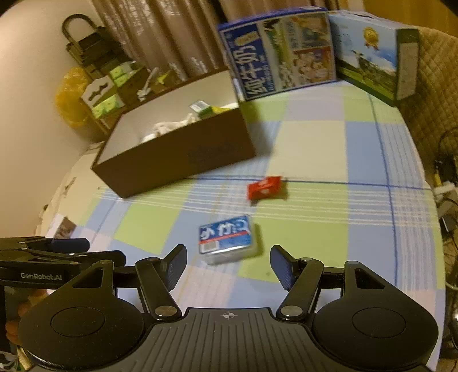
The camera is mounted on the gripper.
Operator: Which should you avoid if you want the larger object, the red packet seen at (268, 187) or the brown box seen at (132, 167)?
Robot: The red packet.
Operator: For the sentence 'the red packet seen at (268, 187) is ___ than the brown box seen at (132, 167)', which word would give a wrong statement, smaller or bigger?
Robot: Bigger.
